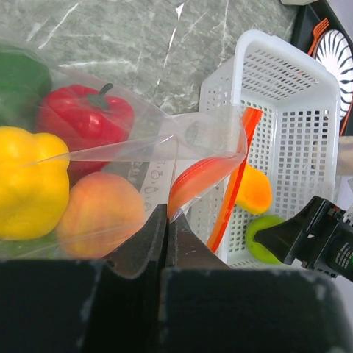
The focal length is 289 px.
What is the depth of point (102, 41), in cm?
32.3
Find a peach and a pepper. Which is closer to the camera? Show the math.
Peach: pixel (99, 213), depth ≈ 22.3 cm
Pepper: pixel (3, 184), depth ≈ 17.7 cm
Depths: 17.7 < 22.3
Closer: pepper
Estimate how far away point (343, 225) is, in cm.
36.3
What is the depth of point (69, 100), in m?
0.248
